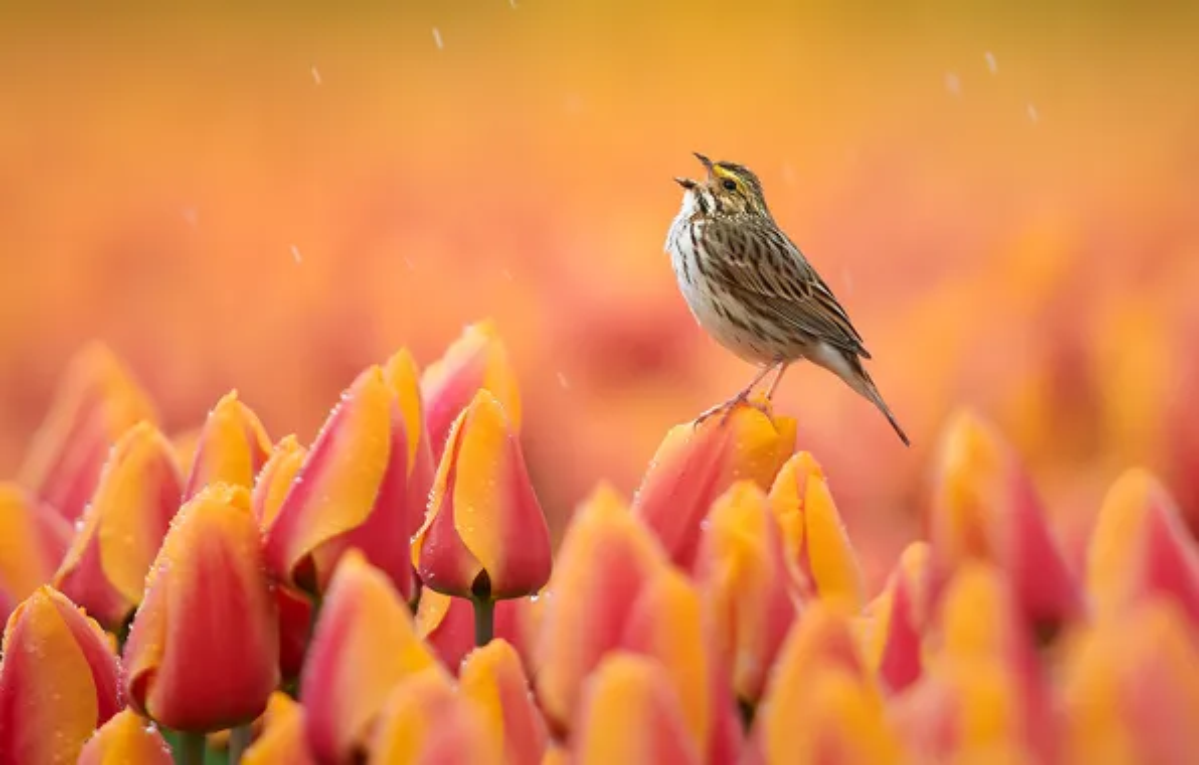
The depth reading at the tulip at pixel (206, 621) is 79.9 cm.
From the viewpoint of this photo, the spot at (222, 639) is 79.9 cm away.
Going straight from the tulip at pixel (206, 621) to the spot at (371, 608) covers 5.9 cm.
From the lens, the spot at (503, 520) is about 83.5 cm away.
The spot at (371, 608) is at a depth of 76.7 cm.
